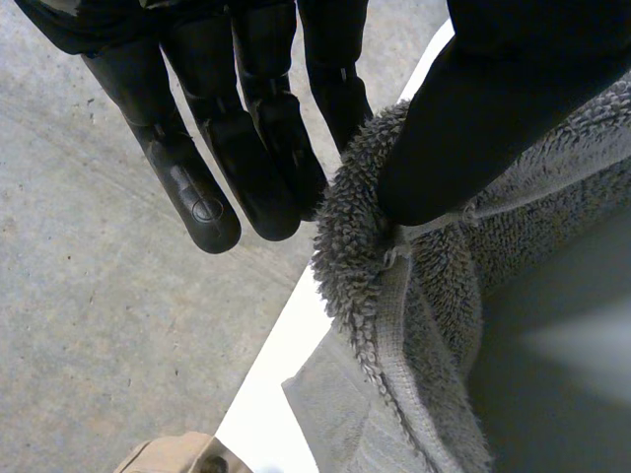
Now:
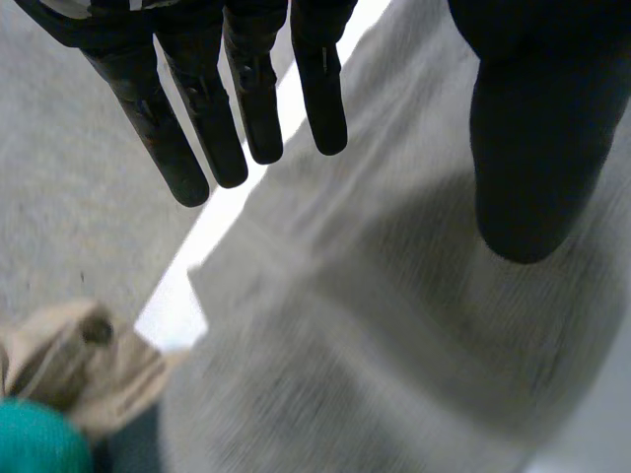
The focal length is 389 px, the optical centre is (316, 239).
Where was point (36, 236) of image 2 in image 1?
[139, 333]
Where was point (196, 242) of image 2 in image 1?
[284, 338]
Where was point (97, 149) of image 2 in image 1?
[193, 249]
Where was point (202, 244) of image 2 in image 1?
[291, 342]
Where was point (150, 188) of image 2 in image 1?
[239, 283]
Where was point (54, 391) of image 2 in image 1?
out of view
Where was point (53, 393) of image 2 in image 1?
out of view
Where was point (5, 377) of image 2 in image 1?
out of view
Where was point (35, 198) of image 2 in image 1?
[139, 298]
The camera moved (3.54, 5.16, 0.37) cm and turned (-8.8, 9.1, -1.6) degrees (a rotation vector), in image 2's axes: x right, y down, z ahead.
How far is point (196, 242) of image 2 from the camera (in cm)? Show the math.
Match in image 1: (284, 338)
Lens distortion: small
With the camera's turn undone = (284, 338) rotated by (8.8, -9.1, 1.6) degrees = (220, 276)
Disparity in y = 276 − 242 = 34 px
Pixels from centre = 276 − 239 = 37 px
Depth = (focal length × move down − pixels from centre × move ahead) ÷ disparity = (389 × 5.16 − 37 × 0.37) ÷ 34 = (2007.24 − 13.69) ÷ 34 = 1993.55 ÷ 34 = 58.6 cm
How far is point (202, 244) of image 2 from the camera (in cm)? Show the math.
Match in image 1: (291, 342)
Lens distortion: small
With the camera's turn undone = (291, 342) rotated by (8.8, -9.1, 1.6) degrees = (227, 280)
Disparity in y = 280 − 244 = 36 px
Pixels from centre = 280 − 239 = 41 px
Depth = (focal length × move down − pixels from centre × move ahead) ÷ disparity = (389 × 5.16 − 41 × 0.37) ÷ 36 = (2007.24 − 15.17) ÷ 36 = 1992.07 ÷ 36 = 55.3 cm
